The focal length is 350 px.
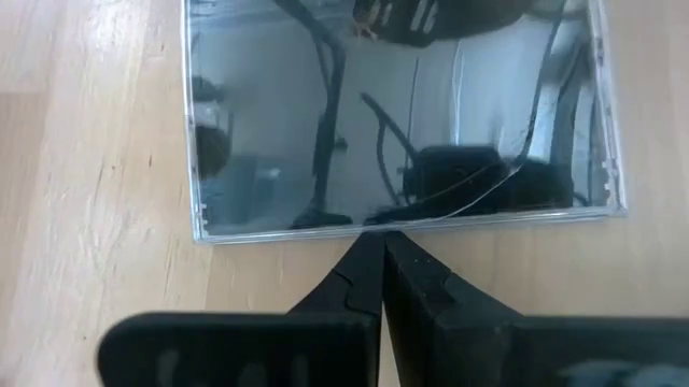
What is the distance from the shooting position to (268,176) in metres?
0.117

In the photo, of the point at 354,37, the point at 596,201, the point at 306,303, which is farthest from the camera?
the point at 354,37

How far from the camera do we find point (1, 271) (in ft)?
0.462

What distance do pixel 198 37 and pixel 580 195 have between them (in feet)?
0.443

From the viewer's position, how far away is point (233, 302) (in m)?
0.113

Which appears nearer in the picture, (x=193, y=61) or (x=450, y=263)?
(x=450, y=263)

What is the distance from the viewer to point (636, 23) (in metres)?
0.093

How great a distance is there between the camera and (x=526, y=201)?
0.097 meters

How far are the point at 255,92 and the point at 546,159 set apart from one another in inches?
3.71

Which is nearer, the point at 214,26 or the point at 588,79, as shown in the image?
the point at 588,79

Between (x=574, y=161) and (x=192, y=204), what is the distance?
12.1 cm

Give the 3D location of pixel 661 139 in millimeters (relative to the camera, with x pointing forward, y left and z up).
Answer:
(88, -81, 13)

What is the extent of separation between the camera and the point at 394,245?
0.091 metres

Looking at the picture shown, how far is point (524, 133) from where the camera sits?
0.100 meters

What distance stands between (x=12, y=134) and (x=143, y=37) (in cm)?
7.5

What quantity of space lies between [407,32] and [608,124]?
6.3 centimetres

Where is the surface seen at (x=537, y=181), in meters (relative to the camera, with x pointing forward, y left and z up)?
(0.098, -0.055, 0.003)

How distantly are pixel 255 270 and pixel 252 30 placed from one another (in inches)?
3.28

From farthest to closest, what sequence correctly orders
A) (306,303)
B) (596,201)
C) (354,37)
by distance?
1. (354,37)
2. (596,201)
3. (306,303)

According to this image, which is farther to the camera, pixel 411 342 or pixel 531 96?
pixel 531 96

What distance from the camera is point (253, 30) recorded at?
0.402 feet

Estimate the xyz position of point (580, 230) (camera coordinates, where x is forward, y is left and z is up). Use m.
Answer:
(0.092, -0.063, -0.010)

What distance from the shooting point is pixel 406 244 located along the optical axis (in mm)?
92
